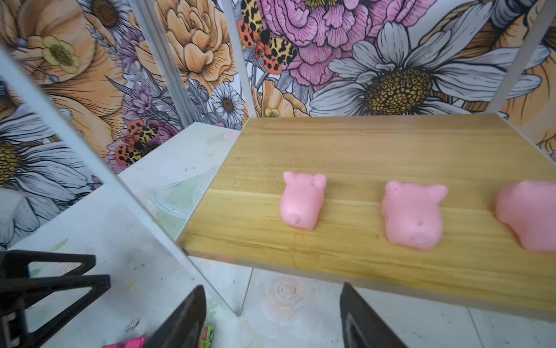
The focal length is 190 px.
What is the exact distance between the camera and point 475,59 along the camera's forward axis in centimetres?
28.7

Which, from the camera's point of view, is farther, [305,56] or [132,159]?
[132,159]

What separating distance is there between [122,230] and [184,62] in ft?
1.572

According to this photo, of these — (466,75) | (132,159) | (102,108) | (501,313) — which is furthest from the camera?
(132,159)

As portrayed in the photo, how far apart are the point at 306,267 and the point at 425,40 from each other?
1.243 feet

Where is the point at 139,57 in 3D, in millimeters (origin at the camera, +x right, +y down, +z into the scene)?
(-377, -337, 552)

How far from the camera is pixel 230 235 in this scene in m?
0.151

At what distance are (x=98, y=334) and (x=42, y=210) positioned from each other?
1.298 feet

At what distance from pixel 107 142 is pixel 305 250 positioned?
0.645 meters

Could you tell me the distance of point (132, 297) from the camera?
29.3cm

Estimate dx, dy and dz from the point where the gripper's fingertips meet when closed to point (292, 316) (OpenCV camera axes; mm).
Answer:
(27, 109, 157)

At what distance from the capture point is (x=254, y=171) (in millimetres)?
201

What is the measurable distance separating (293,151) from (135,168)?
51.3 cm

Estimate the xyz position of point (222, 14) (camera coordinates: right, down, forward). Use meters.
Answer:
(-0.114, -0.362, 0.445)

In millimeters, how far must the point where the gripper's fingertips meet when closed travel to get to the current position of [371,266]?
68

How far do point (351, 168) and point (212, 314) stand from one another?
25.1 cm

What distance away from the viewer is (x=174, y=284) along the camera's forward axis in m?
0.300

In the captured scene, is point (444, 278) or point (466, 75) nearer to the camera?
point (444, 278)

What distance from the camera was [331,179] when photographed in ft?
0.582

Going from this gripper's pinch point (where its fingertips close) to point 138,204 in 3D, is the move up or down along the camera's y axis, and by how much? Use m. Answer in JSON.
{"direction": "up", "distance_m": 0.039}

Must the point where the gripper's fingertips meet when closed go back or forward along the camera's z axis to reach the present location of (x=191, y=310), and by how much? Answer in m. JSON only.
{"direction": "back", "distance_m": 0.018}

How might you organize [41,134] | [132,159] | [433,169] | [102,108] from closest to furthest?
[433,169]
[41,134]
[102,108]
[132,159]

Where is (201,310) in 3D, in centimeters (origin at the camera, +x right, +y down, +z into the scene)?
(-3.1, 5.2, 8.6)

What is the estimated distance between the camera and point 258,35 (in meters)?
0.432

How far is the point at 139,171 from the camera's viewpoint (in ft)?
1.718

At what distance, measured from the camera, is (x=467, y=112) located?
32.8 cm

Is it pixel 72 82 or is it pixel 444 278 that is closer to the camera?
pixel 444 278
